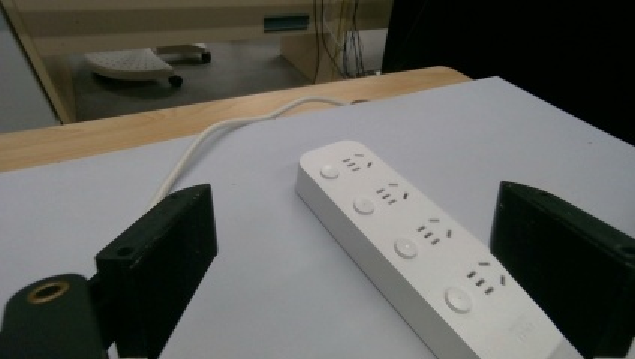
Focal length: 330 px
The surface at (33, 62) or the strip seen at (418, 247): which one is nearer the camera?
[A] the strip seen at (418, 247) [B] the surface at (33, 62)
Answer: A
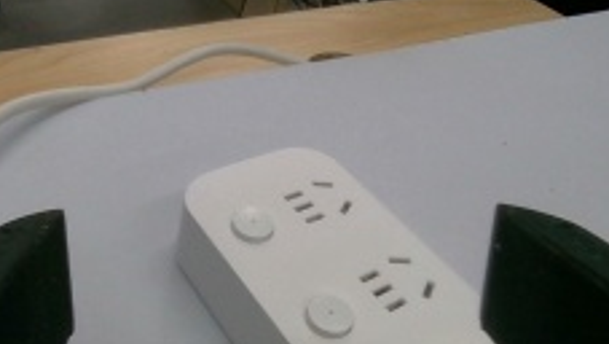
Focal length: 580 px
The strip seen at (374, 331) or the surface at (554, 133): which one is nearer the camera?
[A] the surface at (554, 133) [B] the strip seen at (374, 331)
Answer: B
